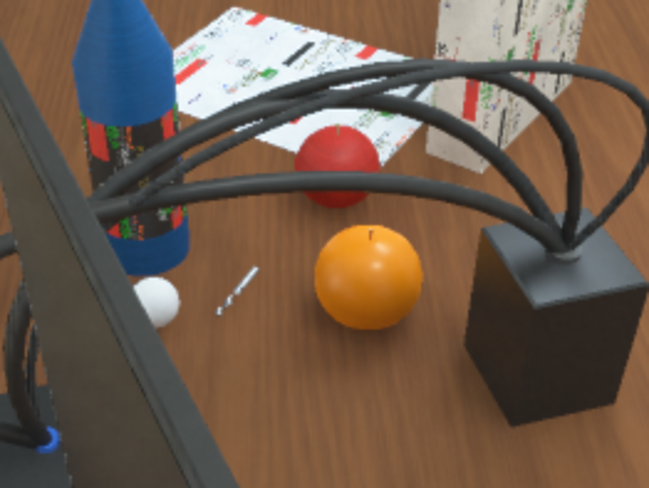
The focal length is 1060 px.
- estimated depth of the bottle at x=127, y=92: 76 centimetres.
- estimated depth of the surface at x=97, y=182: 83 centimetres.
- estimated depth of the surface at x=362, y=142: 92 centimetres.
